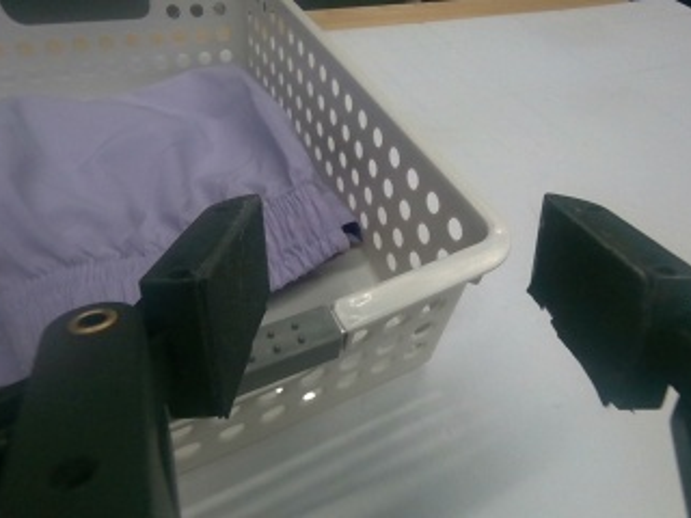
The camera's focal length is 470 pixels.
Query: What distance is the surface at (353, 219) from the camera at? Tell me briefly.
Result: About 9 inches.
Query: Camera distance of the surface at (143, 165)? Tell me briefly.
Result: Maybe 9 inches.
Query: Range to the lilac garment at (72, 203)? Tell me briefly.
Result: Somewhere near 7 inches.
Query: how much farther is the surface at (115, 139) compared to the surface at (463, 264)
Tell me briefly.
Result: The surface at (115, 139) is farther by 3 inches.
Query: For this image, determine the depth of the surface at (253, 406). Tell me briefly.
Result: Looks like 6 inches.
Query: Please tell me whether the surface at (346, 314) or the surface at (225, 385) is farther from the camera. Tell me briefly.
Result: The surface at (346, 314) is further away.
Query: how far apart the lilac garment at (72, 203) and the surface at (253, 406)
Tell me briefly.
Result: The distance is about 4 inches.
